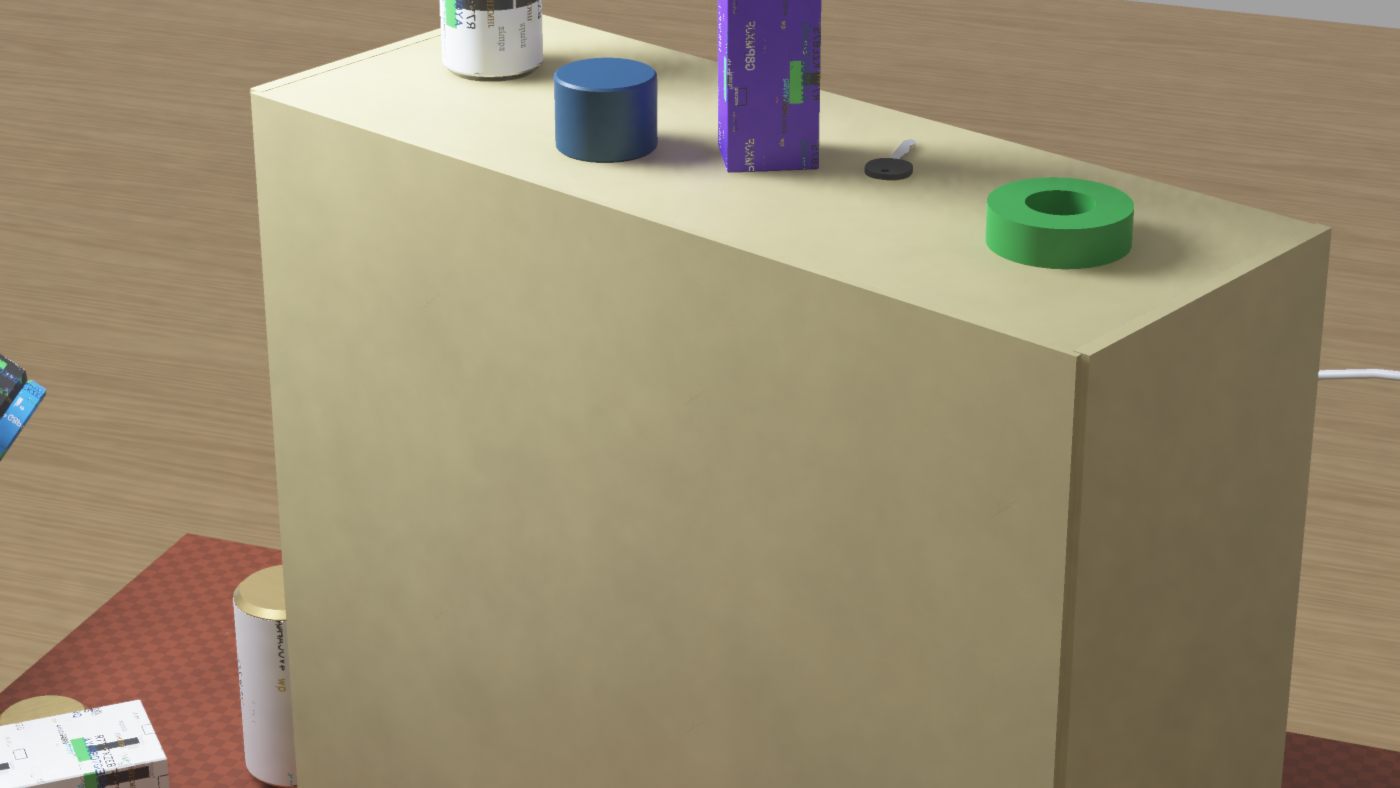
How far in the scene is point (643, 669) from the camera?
4.867 ft

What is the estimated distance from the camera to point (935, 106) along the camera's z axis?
18.206 ft

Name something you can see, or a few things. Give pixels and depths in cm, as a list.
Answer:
- cylinder [606, 110]: 143.8 cm

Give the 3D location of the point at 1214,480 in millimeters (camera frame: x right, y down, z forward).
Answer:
(232, 39, 1349)

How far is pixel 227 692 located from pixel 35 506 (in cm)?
223.2

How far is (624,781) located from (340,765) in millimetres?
233

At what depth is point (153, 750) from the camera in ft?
5.073

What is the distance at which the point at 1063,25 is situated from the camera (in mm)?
6001

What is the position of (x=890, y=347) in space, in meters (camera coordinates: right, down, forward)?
(0.083, -0.020, 1.304)

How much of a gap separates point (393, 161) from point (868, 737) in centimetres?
37.2

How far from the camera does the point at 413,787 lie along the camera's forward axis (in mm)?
1645

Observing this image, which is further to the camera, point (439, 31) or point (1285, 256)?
point (439, 31)

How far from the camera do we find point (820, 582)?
1.380m

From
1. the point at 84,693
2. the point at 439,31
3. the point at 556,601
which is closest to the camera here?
the point at 556,601

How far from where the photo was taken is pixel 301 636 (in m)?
1.671

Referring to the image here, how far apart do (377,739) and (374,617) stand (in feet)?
0.255

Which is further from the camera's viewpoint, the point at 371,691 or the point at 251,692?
the point at 251,692

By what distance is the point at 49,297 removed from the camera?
15.479ft
